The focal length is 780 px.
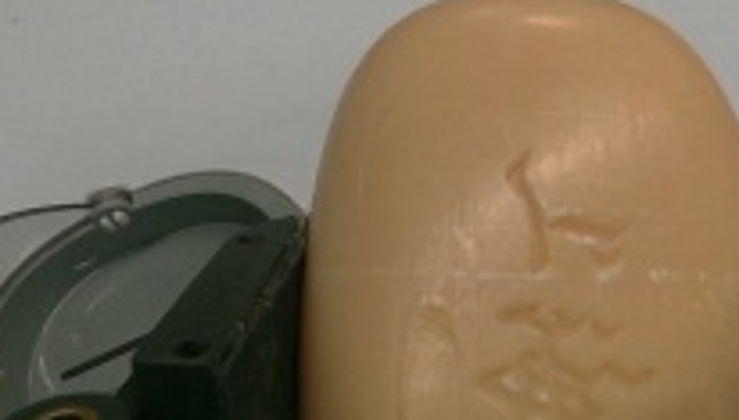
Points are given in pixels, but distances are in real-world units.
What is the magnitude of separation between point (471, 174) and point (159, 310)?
0.13 meters

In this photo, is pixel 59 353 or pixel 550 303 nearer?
pixel 550 303

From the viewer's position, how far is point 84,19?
0.29 metres

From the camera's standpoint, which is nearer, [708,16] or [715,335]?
[715,335]

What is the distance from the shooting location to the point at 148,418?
0.07 metres

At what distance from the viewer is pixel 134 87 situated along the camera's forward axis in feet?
0.88

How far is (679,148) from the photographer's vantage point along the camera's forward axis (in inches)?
3.14

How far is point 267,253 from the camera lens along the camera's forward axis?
3.48 inches

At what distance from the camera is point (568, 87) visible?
0.08m

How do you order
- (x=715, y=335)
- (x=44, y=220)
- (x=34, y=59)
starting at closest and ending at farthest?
(x=715, y=335)
(x=44, y=220)
(x=34, y=59)

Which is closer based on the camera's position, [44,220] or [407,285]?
[407,285]

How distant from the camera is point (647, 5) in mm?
293

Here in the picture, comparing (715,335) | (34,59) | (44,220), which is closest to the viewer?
(715,335)

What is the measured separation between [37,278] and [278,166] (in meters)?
0.09

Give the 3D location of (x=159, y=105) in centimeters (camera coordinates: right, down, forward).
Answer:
(-6.8, -3.4, 26.4)

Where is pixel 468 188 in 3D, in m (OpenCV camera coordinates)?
(0.010, -0.002, 0.078)

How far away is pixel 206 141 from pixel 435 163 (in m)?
0.19

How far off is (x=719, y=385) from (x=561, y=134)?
0.03 m

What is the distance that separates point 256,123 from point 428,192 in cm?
18.8

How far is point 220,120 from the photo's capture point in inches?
10.29

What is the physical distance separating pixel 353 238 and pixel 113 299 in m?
0.12

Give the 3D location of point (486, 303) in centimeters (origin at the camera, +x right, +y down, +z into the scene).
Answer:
(1.1, 0.9, 7.4)

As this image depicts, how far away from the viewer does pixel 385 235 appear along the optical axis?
0.08 metres
